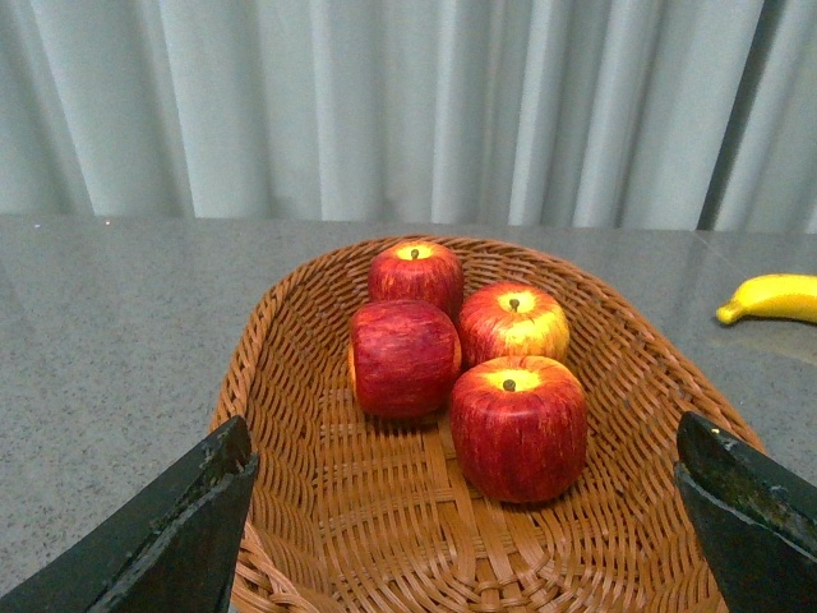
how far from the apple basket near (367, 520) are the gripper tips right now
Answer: 166 millimetres
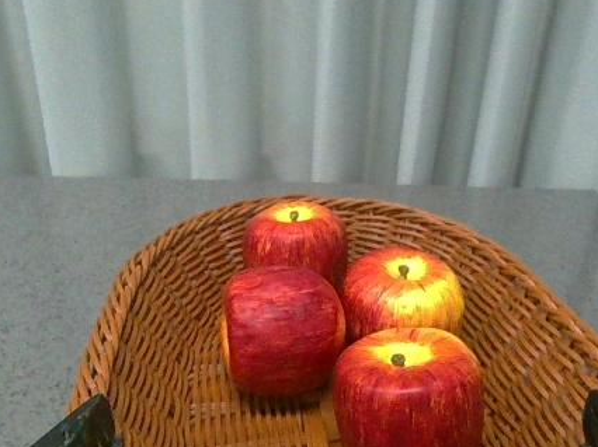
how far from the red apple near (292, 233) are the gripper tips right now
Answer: 244 millimetres
